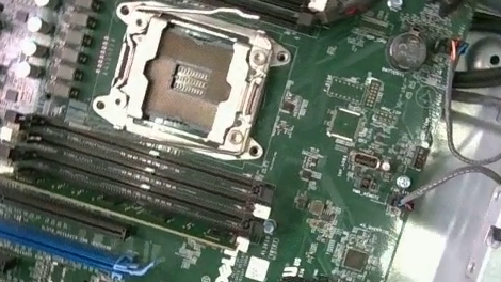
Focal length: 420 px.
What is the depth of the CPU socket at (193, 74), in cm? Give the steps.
Real span ~ 8.4 cm
Edges: (120, 54), (262, 93)
Span in the image = sqrt((262 - 120)**2 + (93 - 54)**2) = 147 px
Distance = focal length * real span / span in the image = 420 * 8.4 / 147 = 24.0 cm
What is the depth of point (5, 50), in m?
0.245
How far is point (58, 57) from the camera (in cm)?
24.3
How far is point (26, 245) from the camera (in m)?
0.246
